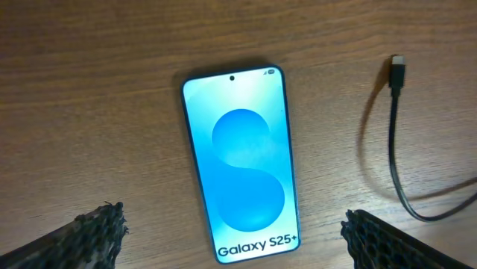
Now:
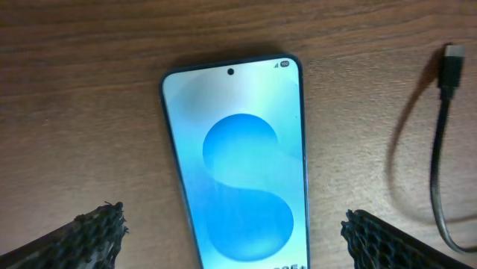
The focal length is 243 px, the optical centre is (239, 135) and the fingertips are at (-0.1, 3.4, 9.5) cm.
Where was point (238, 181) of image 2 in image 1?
[240, 162]
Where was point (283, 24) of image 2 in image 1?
[269, 43]
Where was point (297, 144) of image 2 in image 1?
[284, 132]
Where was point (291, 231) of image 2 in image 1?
[283, 205]
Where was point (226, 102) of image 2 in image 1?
[229, 100]
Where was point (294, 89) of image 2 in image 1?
[279, 89]
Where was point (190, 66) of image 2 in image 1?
[202, 75]
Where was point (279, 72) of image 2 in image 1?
[267, 78]
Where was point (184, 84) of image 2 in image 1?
[198, 87]
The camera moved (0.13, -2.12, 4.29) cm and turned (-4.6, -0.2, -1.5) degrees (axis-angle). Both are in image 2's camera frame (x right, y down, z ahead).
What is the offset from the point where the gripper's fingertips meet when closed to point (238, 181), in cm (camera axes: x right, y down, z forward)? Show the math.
In image 1: (240, 162)
Lens distortion: small
With the camera's turn undone = (240, 162) rotated by (4.6, 0.2, 1.5) degrees = (240, 142)
Parallax in y = 142 - 181 = -39 px
Pixels from centre = 142 - 135 = 7 px
Depth = (focal length * move down - pixels from centre * move ahead) / parallax = (243 * (-2.12) - 7 * 4.29) / (-39) = (-515.16 - 30.03) / (-39) = -545.19 / (-39) = 14.0 cm
Right of the camera = (x - centre x) * depth / focal length = (238 - 239) * 14.0 / 243 = -0.1 cm
Down from the camera = (y - centre y) * depth / focal length = (181 - 135) * 14.0 / 243 = 2.7 cm
From the fingertips = (right, down, depth) - fingertips = (-0.1, 2.7, 14.0) - (-0.1, 3.4, 9.5) = (0.0, -0.7, 4.5) cm
Would the fingertips close on that exact spot? no
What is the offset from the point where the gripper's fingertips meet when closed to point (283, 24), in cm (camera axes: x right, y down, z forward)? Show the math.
In image 1: (269, 43)
Lens distortion: small
With the camera's turn undone = (269, 43) rotated by (4.6, 0.2, 1.5) degrees = (274, 21)
Parallax in x = 274 - 283 = -9 px, too small to triangulate
Depth by eye: about 12.9 cm
Right of the camera = (x - centre x) * depth / focal length = (283 - 239) * 12.9 / 243 = 2.3 cm
Down from the camera = (y - centre y) * depth / focal length = (24 - 135) * 12.9 / 243 = -5.9 cm
From the fingertips = (right, down, depth) - fingertips = (2.3, -5.9, 12.9) - (-0.1, 3.4, 9.5) = (2.4, -9.3, 3.4) cm
Would the fingertips close on that exact spot? no
